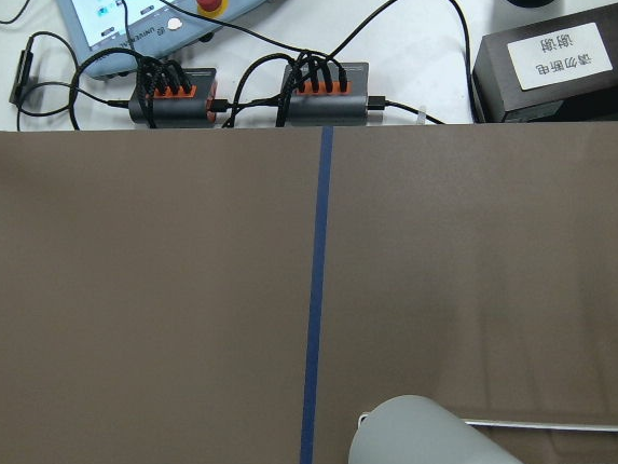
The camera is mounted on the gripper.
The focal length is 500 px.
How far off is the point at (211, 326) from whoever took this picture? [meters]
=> 0.419 meters
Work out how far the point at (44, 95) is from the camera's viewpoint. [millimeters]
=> 615 millimeters
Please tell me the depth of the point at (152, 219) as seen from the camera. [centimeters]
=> 44.9 centimeters
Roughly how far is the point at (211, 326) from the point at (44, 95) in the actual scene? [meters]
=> 0.401 meters
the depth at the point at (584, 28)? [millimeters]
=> 456 millimeters
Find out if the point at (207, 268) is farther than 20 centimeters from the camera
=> yes
